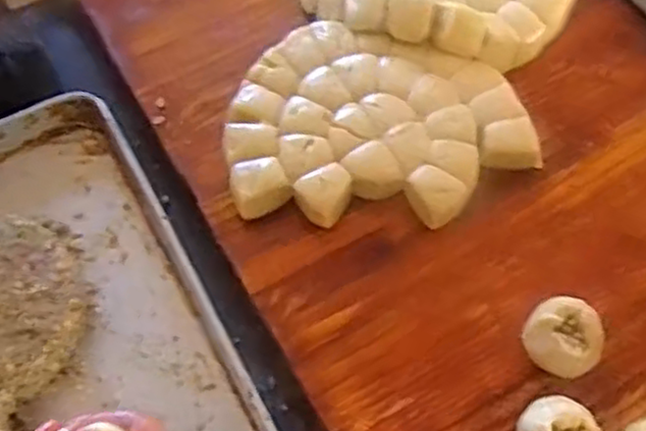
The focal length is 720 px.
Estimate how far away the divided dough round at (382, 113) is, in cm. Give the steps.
Edge pixels: (222, 133), (537, 133)
Actual size ≈ 34.2 cm
Apparent size = 537 - 222 = 315 px
Distance = focal length * actual size / apparent size = 720 * 34.2 / 315 = 78.2 cm
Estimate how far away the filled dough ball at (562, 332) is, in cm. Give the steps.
Edge pixels: (520, 337), (605, 337)
Actual size ≈ 8.2 cm
Apparent size = 605 - 520 = 85 px
Distance = focal length * actual size / apparent size = 720 * 8.2 / 85 = 69.5 cm
